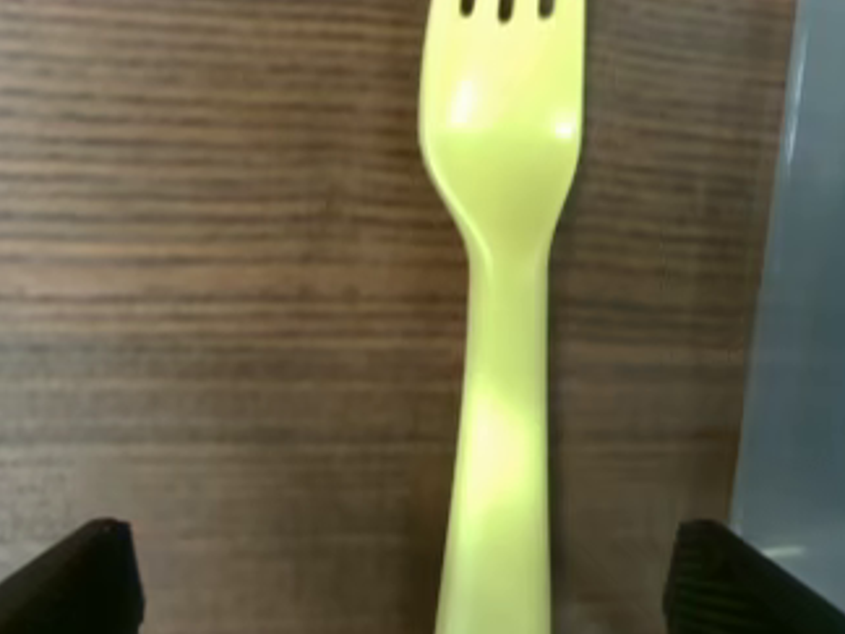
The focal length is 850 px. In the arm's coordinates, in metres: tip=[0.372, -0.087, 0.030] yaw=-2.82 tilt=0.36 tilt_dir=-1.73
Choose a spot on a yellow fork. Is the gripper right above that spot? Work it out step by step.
Yellow fork: pixel (499, 63)
Spot straight below the gripper: (359, 430)
Offset right in the picture ≈ 0.021 m
Offset up in the picture ≈ 0.059 m
Picture right, in the arm's axes = (cos(yaw), sin(yaw)) = (cos(-2.82), sin(-2.82)) = (-0.949, -0.316)
Picture up, in the arm's axes = (-sin(yaw), cos(yaw)) = (0.316, -0.949)
Move = offset right · picture right + offset up · picture up = 0.021 · (-0.949, -0.316) + 0.059 · (0.316, -0.949) = (-0.001, -0.063) m
Goal = tip + move = (0.372, -0.087) + (-0.001, -0.063) = (0.371, -0.150) m
Distance to move = √((-0.001)² + (-0.063)²) = 0.063 m
Lined up (within 0.02 m)? 0.063 ≥ 0.02, so no
